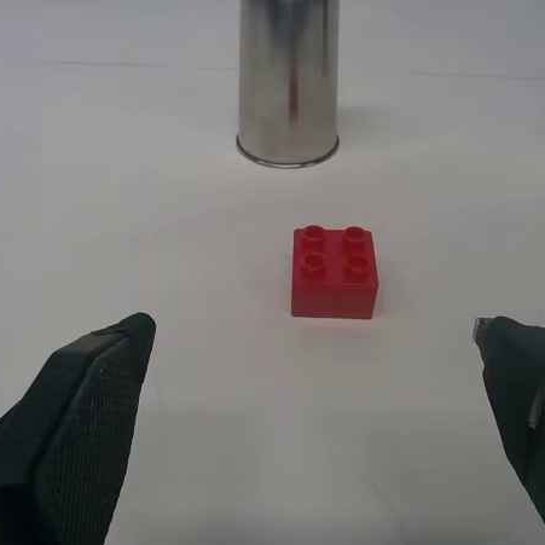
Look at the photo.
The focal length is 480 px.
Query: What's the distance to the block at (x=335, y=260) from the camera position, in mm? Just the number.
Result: 170
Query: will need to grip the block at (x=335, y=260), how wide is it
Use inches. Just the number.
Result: 1.2
